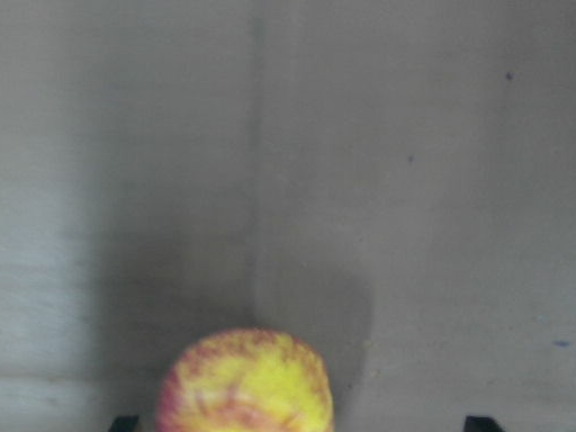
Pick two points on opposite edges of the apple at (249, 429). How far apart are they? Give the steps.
Physical span ≈ 5.0 cm
Edges: (156, 429), (332, 429)
Span in the image = 332 - 156 = 176 px
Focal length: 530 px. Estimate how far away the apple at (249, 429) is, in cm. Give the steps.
Depth = focal length × physical span / span in the image = 530 × 5.0 / 176 = 15.1 cm
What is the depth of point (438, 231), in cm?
19.1
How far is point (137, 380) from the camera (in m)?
0.207
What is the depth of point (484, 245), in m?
0.192
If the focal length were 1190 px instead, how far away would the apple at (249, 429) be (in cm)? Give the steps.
Depth = focal length × physical span / span in the image = 1190 × 5.0 / 176 = 33.8 cm
